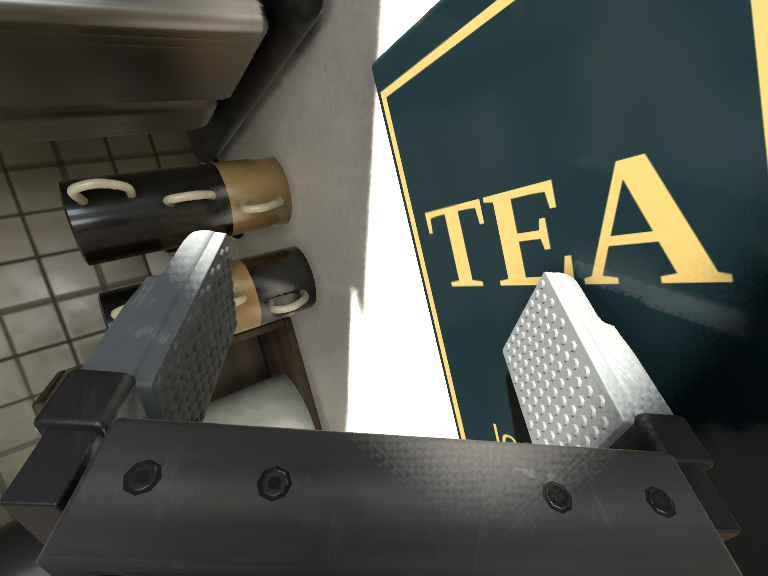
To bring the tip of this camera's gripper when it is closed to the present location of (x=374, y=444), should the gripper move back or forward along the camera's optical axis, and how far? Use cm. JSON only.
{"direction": "back", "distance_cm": 6.7}

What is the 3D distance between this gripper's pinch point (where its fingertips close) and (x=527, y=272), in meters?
0.052

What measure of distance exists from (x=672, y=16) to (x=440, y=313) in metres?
0.127

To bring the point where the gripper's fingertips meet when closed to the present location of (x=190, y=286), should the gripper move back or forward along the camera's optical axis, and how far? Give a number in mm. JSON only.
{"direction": "back", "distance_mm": 37}

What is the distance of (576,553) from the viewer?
5.7 centimetres

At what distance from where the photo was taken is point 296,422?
1.439 feet

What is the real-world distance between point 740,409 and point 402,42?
6.34 inches

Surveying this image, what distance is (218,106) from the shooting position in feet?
1.115

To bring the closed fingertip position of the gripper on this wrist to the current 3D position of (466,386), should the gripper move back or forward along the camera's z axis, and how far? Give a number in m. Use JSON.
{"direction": "forward", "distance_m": 0.055}

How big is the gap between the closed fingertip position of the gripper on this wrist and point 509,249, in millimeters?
50

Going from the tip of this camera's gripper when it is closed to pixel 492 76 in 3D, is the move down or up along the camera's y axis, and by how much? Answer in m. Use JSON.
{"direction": "up", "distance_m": 0.072}

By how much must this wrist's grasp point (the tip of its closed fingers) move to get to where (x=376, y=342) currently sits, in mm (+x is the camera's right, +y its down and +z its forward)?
(-5, 35, 155)

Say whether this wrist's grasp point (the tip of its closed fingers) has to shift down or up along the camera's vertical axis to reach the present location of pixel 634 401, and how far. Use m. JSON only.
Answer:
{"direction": "down", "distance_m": 0.021}

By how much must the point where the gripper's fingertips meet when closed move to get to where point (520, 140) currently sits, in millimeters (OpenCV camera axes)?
(44, -50, -3)

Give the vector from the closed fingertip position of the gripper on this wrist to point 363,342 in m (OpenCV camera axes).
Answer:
(-0.015, 0.037, 0.172)

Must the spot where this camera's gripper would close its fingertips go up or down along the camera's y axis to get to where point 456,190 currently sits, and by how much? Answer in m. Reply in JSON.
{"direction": "up", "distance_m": 0.042}

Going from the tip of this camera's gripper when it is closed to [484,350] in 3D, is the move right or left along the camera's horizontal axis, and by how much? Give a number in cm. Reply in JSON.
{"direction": "right", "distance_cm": 4.2}

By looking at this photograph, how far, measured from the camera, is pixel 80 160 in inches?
19.49

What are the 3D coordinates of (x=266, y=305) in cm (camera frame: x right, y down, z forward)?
(-9.6, 1.4, 32.8)

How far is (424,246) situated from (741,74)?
117 mm
